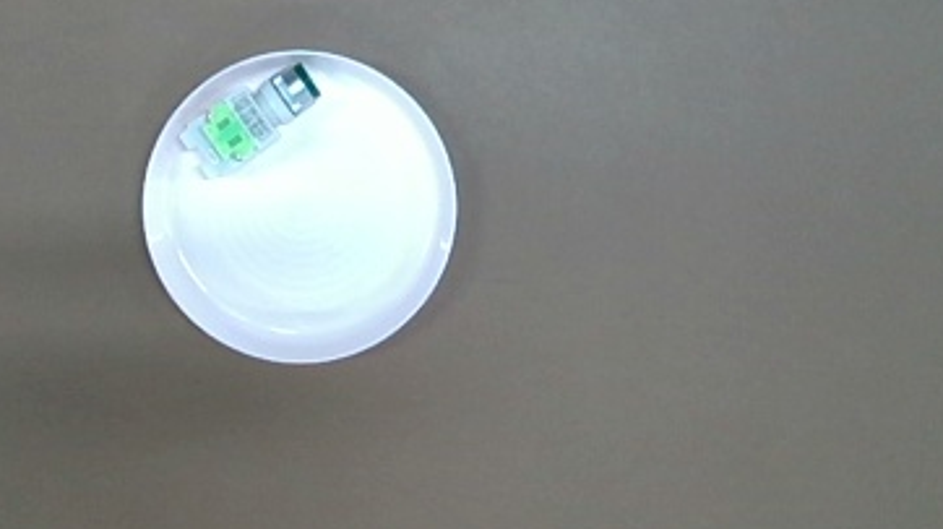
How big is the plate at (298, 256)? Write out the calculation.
Physical size ≈ 18.6 cm
Edges: (299, 50), (299, 363)
Size in pixels = 363 - 50 = 313 px
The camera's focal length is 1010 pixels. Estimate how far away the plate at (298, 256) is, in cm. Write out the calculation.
Distance = focal length * physical size / size in pixels = 1010 * 18.6 / 313 = 60.0 cm
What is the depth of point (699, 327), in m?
0.616
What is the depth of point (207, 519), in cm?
62.4
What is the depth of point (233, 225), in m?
0.610
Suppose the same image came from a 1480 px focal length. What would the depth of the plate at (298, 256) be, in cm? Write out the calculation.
Distance = focal length * physical size / size in pixels = 1480 * 18.6 / 313 = 87.9 cm
